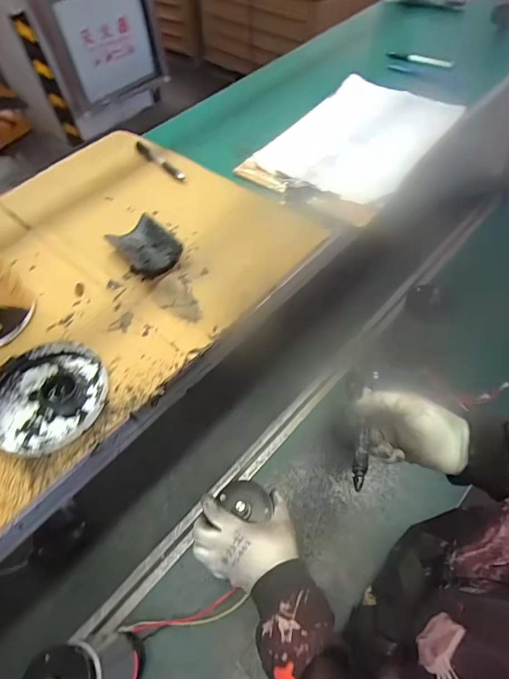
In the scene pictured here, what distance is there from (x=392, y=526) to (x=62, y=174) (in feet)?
2.709

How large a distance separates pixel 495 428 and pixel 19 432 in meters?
0.456

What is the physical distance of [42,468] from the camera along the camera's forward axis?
0.353 meters

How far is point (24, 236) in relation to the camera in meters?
0.558

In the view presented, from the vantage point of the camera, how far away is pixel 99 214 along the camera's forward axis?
58.5cm

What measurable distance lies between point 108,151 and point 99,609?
2.508 ft

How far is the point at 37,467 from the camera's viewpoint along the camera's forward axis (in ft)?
1.163

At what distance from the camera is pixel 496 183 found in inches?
39.53

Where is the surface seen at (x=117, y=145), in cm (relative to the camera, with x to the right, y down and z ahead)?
(-24.0, -33.9, 68.6)

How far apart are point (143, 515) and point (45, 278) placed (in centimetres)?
46.7

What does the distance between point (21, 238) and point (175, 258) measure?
24.2cm

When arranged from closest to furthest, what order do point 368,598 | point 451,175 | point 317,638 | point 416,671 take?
point 416,671 < point 317,638 < point 368,598 < point 451,175

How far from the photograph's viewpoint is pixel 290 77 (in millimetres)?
739

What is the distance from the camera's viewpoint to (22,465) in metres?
0.356

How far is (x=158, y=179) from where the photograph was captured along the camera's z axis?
61.7 cm

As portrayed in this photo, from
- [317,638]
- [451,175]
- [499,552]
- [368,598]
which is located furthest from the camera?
[451,175]

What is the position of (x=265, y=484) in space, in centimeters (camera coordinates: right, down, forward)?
(2.0, 27.0, 72.9)

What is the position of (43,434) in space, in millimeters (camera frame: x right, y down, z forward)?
(-201, 90, 371)

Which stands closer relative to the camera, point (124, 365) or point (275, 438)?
point (124, 365)

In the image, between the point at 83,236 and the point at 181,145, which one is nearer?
the point at 83,236

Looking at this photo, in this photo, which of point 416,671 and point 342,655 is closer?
point 416,671

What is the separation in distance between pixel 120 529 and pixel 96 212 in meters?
0.545

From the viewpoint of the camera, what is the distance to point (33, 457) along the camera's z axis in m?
0.355
